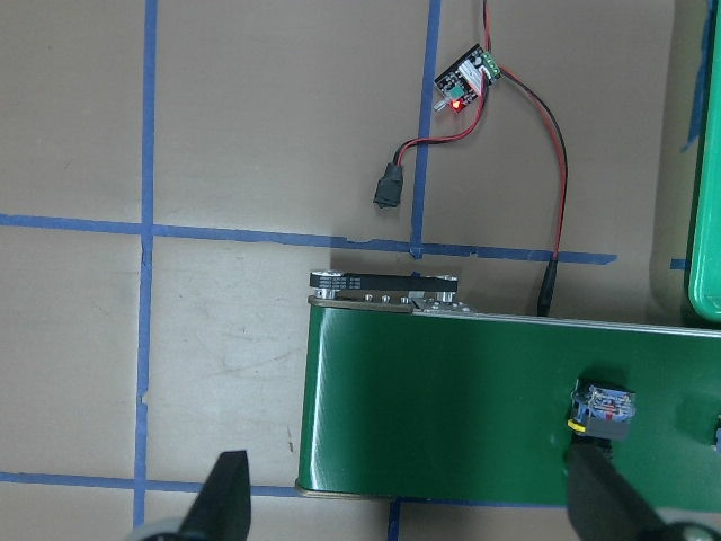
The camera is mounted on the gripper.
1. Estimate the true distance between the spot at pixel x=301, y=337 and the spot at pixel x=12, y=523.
Around 0.326 metres, point to point.
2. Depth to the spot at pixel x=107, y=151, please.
The spot at pixel x=107, y=151 sits about 0.454 metres away.
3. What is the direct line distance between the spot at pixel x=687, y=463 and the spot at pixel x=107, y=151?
About 0.556 metres, straight-line.
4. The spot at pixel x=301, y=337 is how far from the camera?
0.477 metres from the camera.
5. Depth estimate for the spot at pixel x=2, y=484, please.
The depth is 0.483 metres.
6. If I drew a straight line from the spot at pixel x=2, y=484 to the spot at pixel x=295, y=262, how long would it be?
Best guess: 0.344 metres.
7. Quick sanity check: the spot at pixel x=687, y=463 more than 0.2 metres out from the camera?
yes
